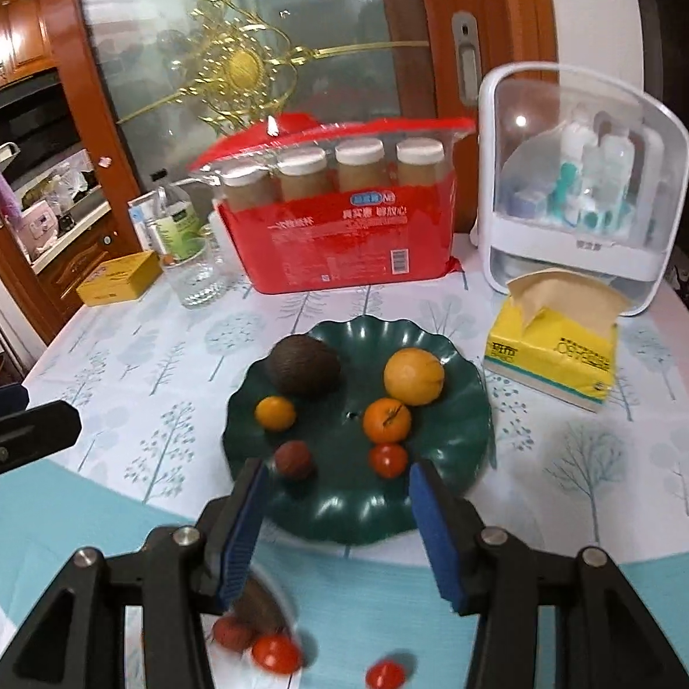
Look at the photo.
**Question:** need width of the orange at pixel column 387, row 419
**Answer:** Approx. 4.0 centimetres

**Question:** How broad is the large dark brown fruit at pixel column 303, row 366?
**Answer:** Approx. 7.3 centimetres

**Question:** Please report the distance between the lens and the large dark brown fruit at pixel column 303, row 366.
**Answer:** Approx. 32.5 centimetres

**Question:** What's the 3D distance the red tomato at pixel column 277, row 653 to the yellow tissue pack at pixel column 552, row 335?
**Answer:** Approx. 34.5 centimetres

